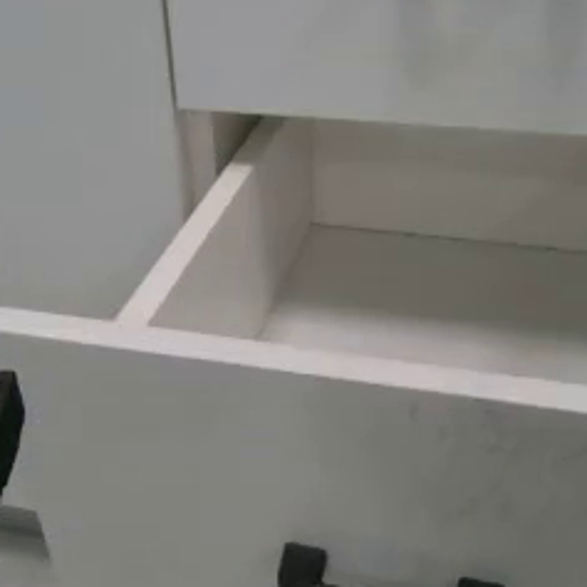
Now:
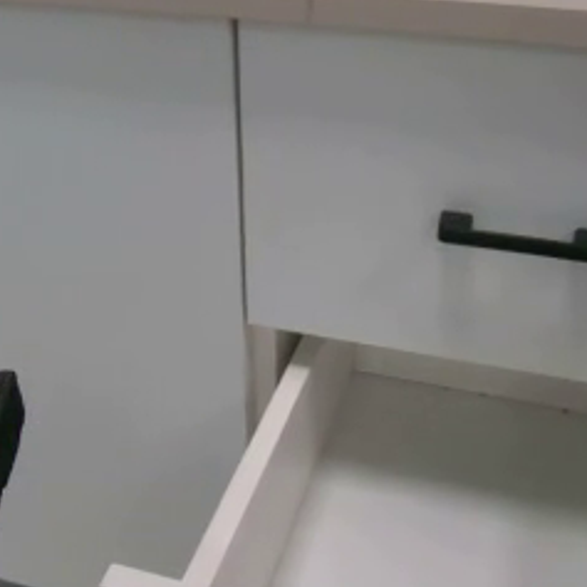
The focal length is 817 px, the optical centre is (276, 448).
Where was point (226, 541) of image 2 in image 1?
[152, 317]
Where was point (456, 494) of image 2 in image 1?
[432, 330]
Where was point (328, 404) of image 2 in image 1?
[283, 232]
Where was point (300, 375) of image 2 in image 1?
[243, 172]
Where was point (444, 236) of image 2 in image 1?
out of view
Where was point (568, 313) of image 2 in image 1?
[547, 44]
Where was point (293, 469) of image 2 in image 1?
[241, 286]
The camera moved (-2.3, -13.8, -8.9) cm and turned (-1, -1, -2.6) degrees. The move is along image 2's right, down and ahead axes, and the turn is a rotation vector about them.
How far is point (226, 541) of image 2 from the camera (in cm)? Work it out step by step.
In image 1: (152, 317)
Lens distortion: small
Without the rotation = (152, 317) rotated by (1, 1, 2.6) degrees = (173, 297)
Parallax in y = 297 - 541 = -244 px
Pixels from centre = 297 - 448 = -151 px
Depth = (focal length · move down - pixels from centre · move ahead) / parallax = (817 · (-13.8) - (-151) · (-8.9)) / (-244) = (-11274.6 - 1343.9) / (-244) = -12618.5 / (-244) = 51.7 cm
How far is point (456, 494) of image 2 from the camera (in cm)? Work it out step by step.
In image 1: (432, 330)
Lens distortion: small
Without the rotation = (432, 330) rotated by (1, 1, 2.6) degrees = (453, 323)
Parallax in y = 323 - 494 = -171 px
Pixels from centre = 323 - 448 = -125 px
Depth = (focal length · move down - pixels from centre · move ahead) / parallax = (817 · (-13.8) - (-125) · (-8.9)) / (-171) = (-11274.6 - 1112.5) / (-171) = -12387.1 / (-171) = 72.4 cm
